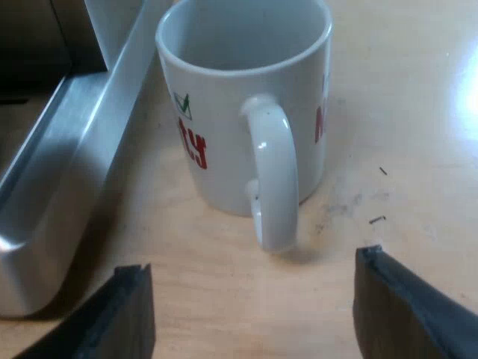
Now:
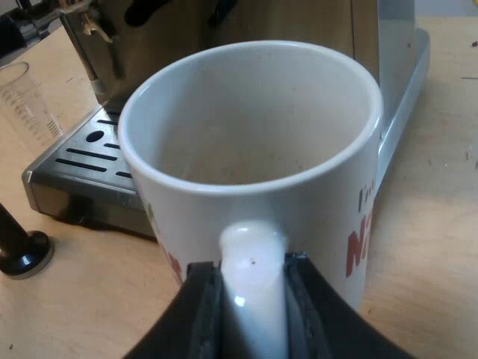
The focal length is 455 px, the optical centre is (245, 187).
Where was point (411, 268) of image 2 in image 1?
[173, 231]
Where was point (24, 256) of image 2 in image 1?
out of view
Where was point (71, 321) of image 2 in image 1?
out of view
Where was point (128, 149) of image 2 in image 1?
moved
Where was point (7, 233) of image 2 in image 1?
out of view
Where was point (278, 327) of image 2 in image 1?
moved
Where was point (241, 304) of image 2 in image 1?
moved
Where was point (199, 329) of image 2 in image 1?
on the gripper
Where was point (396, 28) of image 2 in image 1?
out of view
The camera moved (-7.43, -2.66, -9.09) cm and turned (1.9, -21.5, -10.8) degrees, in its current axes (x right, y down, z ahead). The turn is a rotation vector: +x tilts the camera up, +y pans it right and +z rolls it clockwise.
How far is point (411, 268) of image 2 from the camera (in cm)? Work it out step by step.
Same point in image 1: (173, 231)
Lens distortion: small
Corrected for the turn = (173, 231) rotated by (-1.9, 21.5, 10.8) degrees = (336, 249)
Shift in x = 336 - 411 = -75 px
Pixels from centre = 336 - 245 = 91 px
Depth = (focal length · move right - pixels from centre · move ahead) / shift = (455 · (-7.43) - 91 · (-9.09)) / (-75) = (-3380.65 - (-827.19)) / (-75) = -2553.46 / (-75) = 34.0 cm
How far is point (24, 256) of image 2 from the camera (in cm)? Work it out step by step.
Same point in image 1: out of view, so can't triangulate
Depth ≈ 42.3 cm
